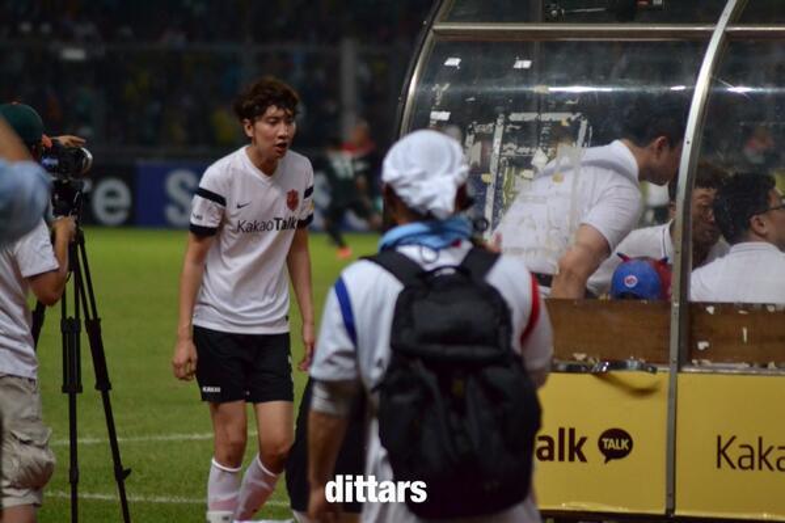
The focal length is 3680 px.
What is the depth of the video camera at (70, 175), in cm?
1606.2
